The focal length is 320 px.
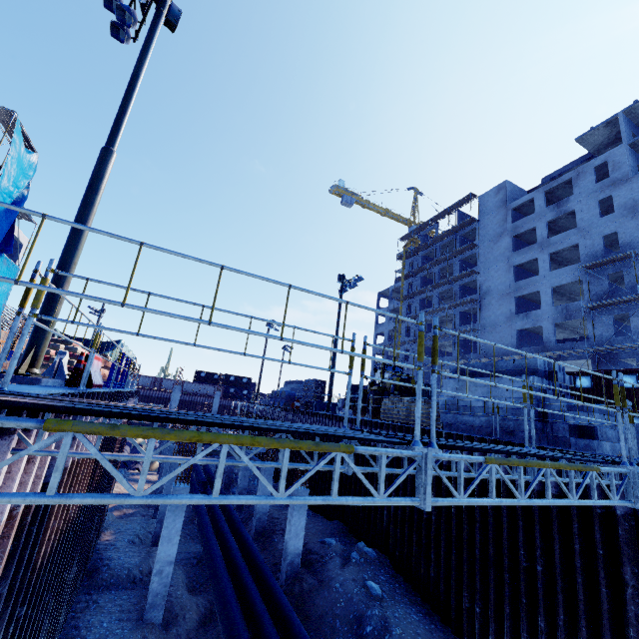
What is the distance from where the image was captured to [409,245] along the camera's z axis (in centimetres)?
7712

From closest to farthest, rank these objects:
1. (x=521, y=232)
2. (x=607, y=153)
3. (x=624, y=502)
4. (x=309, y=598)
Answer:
(x=624, y=502) → (x=309, y=598) → (x=607, y=153) → (x=521, y=232)

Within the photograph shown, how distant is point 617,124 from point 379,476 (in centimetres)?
4782

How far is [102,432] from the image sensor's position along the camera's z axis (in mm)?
2129

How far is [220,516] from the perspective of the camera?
57.1 ft

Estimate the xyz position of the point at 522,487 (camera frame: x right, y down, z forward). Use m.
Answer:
(2.37, 1.97, 3.73)

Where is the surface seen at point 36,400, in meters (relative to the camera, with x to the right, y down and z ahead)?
(-1.97, 0.57, 2.22)

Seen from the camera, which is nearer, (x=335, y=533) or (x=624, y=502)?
(x=624, y=502)

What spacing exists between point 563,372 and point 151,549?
1967 cm

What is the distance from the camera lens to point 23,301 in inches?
136

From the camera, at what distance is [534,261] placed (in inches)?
1492

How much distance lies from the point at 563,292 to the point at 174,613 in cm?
4296

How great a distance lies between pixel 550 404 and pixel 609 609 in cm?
491

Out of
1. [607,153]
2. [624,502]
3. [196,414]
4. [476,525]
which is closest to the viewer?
[196,414]

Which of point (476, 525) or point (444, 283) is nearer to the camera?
point (476, 525)

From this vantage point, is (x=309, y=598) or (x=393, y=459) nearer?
(x=309, y=598)

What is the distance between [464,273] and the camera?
43.0m

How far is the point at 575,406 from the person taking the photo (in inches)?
394

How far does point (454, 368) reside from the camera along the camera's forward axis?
14.9 m

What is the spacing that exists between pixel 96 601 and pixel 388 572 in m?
11.1

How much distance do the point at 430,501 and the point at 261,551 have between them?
56.1 ft

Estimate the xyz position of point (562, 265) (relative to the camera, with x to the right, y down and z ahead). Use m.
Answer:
(28.92, -6.47, 38.00)

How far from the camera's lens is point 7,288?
24.4 meters
